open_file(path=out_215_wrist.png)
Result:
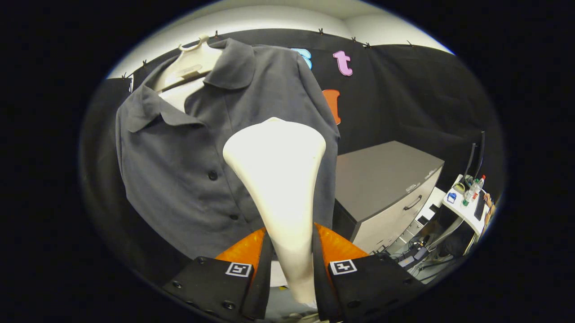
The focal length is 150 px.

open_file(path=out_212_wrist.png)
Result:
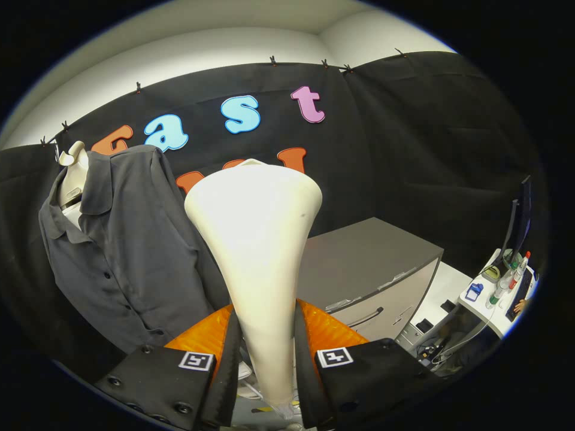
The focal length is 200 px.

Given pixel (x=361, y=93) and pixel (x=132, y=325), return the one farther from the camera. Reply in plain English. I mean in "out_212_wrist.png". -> That would be pixel (x=361, y=93).
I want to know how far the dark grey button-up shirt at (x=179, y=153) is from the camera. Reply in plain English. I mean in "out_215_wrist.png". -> Close to 184 mm.
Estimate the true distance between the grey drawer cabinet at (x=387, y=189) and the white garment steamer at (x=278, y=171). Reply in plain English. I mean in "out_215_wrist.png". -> Around 357 mm.
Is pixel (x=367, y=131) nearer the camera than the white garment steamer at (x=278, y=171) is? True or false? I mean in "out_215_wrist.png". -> False
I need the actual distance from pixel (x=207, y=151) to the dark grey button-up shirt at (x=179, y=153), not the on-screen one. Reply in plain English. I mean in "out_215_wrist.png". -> Looks like 50 mm.
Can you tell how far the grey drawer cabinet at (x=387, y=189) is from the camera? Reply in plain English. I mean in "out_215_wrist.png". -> Its depth is about 341 mm.
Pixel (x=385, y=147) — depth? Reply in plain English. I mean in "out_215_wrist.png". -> Approximately 590 mm.
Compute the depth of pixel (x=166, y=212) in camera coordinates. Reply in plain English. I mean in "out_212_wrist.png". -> 296 mm.
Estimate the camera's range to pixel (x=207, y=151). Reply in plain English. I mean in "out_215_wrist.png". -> Estimated at 208 mm.
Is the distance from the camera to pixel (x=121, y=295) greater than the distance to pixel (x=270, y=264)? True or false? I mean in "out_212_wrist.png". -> True
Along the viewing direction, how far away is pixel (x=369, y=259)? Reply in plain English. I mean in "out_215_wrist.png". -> Roughly 61 mm.
